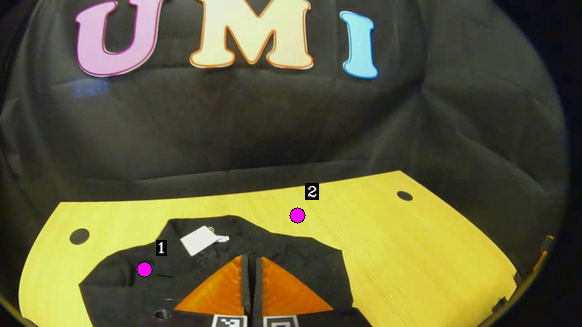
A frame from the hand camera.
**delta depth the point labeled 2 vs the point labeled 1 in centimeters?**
20.0 cm

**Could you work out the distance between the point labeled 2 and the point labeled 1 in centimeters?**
31.1 cm

